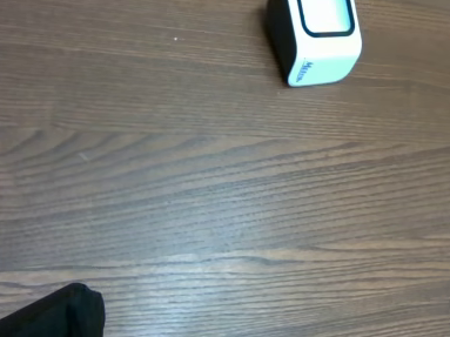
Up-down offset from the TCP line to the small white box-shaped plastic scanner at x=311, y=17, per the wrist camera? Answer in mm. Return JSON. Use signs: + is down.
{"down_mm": -40}
